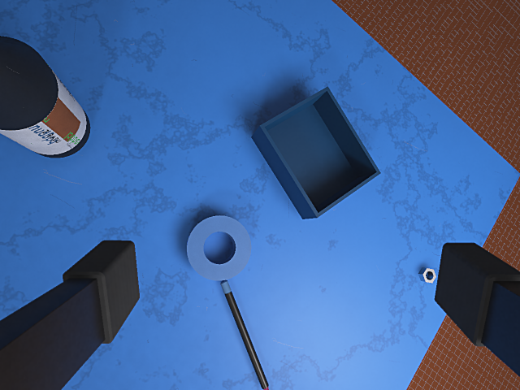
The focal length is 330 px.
(1) is the bottle at <38, 104> more distant from the lens than the nut at <429, 277>
Reply YES or NO.
Solution: NO
(2) I want to know how far the pen at <244, 335> is from the camera. Measure in cm. Reply in plain English.
Solution: The distance between the lens and the pen at <244, 335> is 33.5 centimetres.
(3) Depth comparison between the point at <298, 28> and the point at <479, 132>: which is farther? Reply in plain English.
Solution: Given the point at <298, 28> and the point at <479, 132>, the farther one from the lens is the point at <479, 132>.
(4) I'm wondering how far the pen at <244, 335> is from the point at <0, 31>. Measure in cm. Reply in plain English.
Solution: The real-world distance between the point at <0, 31> and the pen at <244, 335> is approximately 38.0 centimetres.
(5) Which one's nearer, the tray at <315, 153> or the point at <435, 10>? Reply in plain English.
Solution: Depth-wise, of the tray at <315, 153> and the point at <435, 10>, the nearer is the tray at <315, 153>.
(6) I need to know which is nearer the camera, the point at <417, 177> or the point at <0, 31>. Reply in plain English.
Solution: Of the point at <417, 177> and the point at <0, 31>, the shallower in depth is the point at <0, 31>.
(7) Q: distance between the nut at <429, 277> and the tray at <315, 153> (cm)? Reply in plain English.
Solution: Between the nut at <429, 277> and the tray at <315, 153>, the distance is 20.2 centimetres.
(8) Which of the point at <361, 376> or the point at <91, 365> is the shorter distance from the camera? Reply in plain English.
Solution: Between the point at <361, 376> and the point at <91, 365>, the one closer to the camera is the point at <91, 365>.
